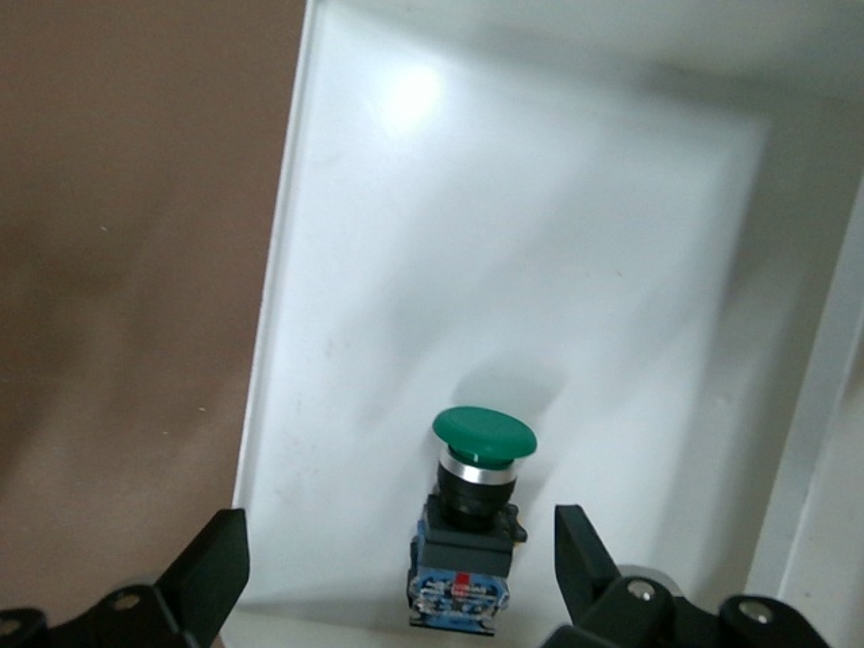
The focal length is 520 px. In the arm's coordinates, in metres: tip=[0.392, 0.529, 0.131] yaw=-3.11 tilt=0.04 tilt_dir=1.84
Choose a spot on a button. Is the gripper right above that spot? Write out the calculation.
Button: pixel (471, 521)
Where the gripper would land: (406, 454)
Error right in the picture: about 0.025 m
Error up in the picture: about -0.014 m
Picture right, in the arm's axes = (cos(yaw), sin(yaw)) = (cos(-3.11), sin(-3.11)) = (-1.000, -0.032)
Picture up, in the arm's axes = (-sin(yaw), cos(yaw)) = (0.032, -1.000)
Move = error right * picture right + error up * picture up = 0.025 * (-1.000, -0.032) + (-0.014) * (0.032, -1.000) = (-0.025, 0.013) m
New position = tip + move = (0.392, 0.529) + (-0.025, 0.013) = (0.367, 0.542) m
Distance to move = sqrt((-0.025)^2 + 0.013^2) = 0.028 m
Lined up (within 0.02 m)? 0.028 >= 0.02, so no
